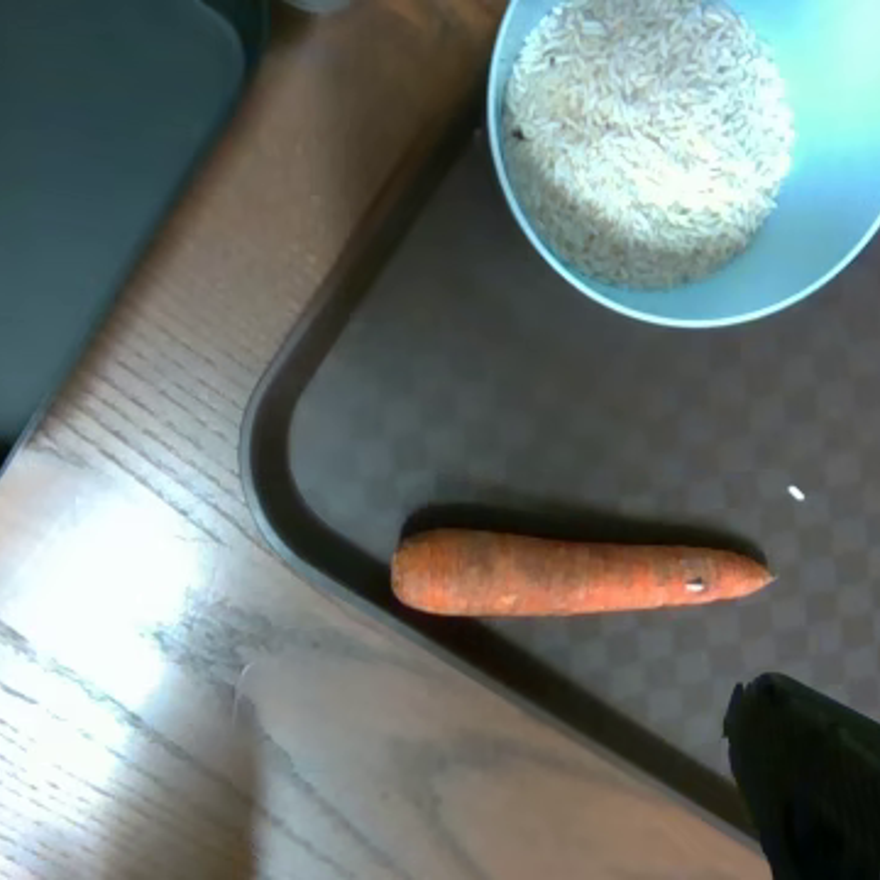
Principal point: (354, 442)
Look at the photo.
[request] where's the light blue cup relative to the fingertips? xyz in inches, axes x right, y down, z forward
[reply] (5.6, -5.8, 5.1)
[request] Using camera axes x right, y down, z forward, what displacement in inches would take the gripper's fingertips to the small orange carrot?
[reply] (1.4, 0.3, 6.1)
